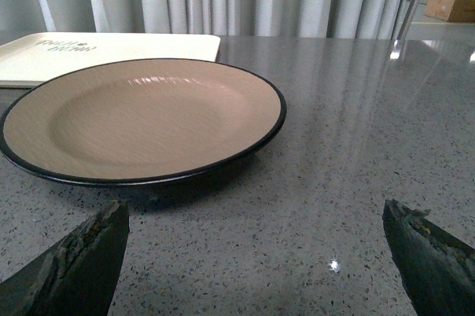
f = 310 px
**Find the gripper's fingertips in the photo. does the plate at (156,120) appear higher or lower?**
Higher.

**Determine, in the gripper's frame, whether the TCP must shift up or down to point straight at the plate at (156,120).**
down

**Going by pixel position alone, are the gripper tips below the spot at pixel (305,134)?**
Yes.

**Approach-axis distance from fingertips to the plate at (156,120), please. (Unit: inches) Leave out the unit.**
7.3

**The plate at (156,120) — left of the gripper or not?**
Yes.

